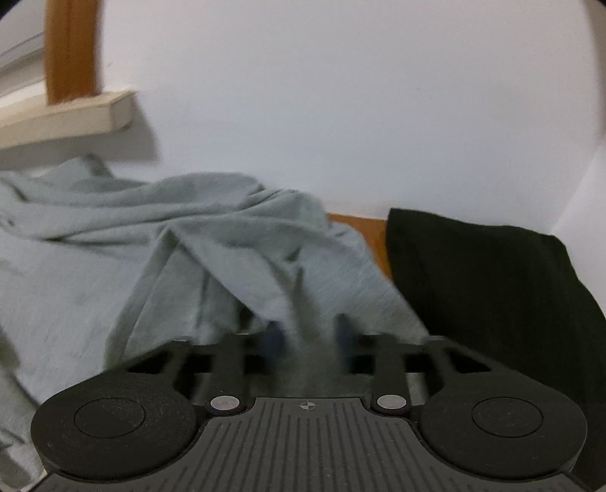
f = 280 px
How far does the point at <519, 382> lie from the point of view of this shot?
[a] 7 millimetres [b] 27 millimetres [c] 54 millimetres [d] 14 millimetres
c
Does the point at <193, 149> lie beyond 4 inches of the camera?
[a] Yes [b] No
a
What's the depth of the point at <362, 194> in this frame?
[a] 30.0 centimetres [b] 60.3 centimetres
a
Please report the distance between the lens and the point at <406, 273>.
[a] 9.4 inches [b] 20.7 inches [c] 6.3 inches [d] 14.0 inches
a
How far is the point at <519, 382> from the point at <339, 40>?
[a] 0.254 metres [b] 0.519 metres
a
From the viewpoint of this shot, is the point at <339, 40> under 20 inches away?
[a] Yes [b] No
a
